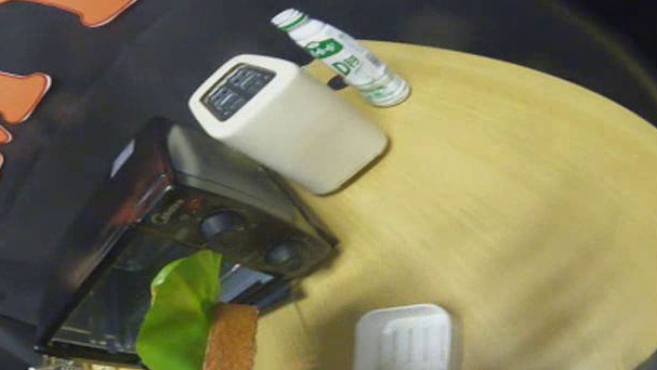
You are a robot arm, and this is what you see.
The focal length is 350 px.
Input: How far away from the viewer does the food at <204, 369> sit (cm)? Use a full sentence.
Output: The range from the camera to the food at <204, 369> is 8.7 cm.
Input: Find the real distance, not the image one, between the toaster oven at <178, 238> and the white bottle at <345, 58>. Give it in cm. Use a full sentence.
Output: The 3D distance between the toaster oven at <178, 238> and the white bottle at <345, 58> comes to 27.3 cm.
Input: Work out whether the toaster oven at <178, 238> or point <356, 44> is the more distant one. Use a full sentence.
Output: In terms of distance to the camera, between the toaster oven at <178, 238> and point <356, 44> the larger belongs to point <356, 44>.
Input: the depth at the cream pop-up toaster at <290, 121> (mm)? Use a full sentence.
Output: The camera sees the cream pop-up toaster at <290, 121> at a depth of 313 mm.
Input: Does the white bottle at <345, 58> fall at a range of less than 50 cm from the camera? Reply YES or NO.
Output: YES
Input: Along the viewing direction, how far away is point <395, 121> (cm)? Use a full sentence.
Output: In this image, the depth of point <395, 121> is roughly 40.7 cm.
